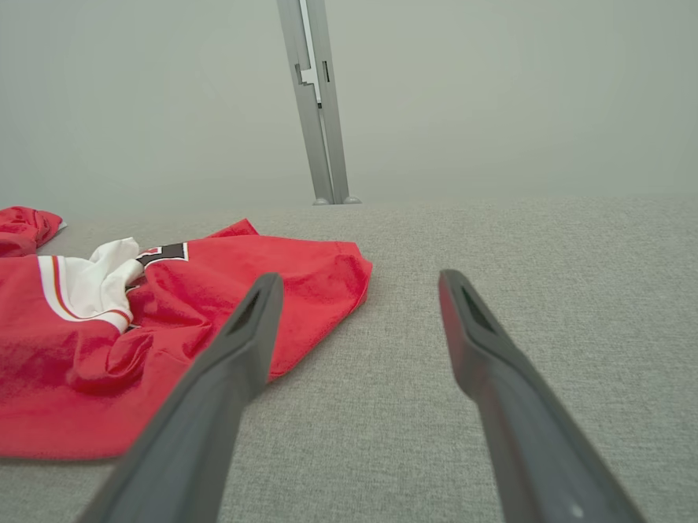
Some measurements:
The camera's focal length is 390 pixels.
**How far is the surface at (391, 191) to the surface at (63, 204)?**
Approx. 79.3 cm

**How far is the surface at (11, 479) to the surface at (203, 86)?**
Approx. 69.5 cm

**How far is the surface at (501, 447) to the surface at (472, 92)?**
Approx. 70.5 cm

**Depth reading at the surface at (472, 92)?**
Approx. 66.5 cm

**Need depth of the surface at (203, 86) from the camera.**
Approx. 72.8 cm

